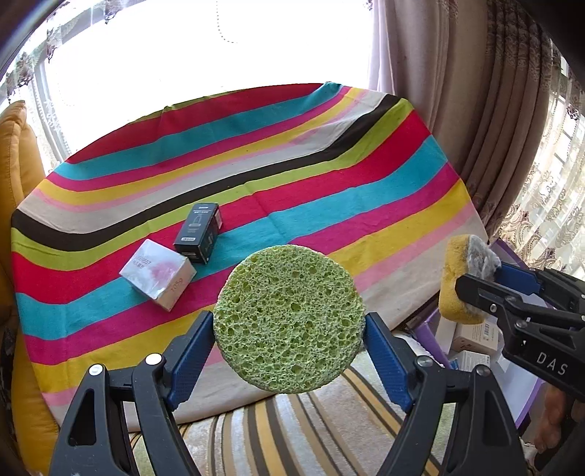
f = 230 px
Compare the point at 131,101 with the point at 416,369: which one is closer to the camera?
point at 416,369

What's the camera depth reading for the point at 300,112 (centimeters)?
54.7

In this photo, does the point at 197,218 lie less than 20 centimeters from the point the shot was taken from?
no

Given the point at 286,337 and the point at 402,166, return the one closer to the camera.
point at 286,337

